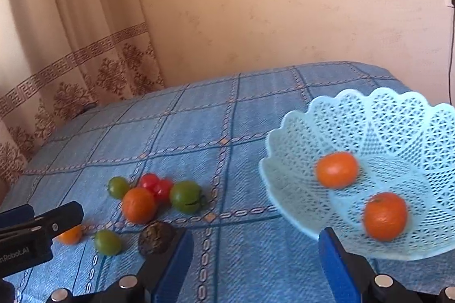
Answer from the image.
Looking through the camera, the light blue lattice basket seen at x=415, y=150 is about 23.4 centimetres away.
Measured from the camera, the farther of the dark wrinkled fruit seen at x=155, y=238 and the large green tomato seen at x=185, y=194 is the large green tomato.
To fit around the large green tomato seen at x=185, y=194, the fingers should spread 3.3 centimetres.
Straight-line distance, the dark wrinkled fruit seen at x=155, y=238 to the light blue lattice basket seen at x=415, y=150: 27.9 centimetres.
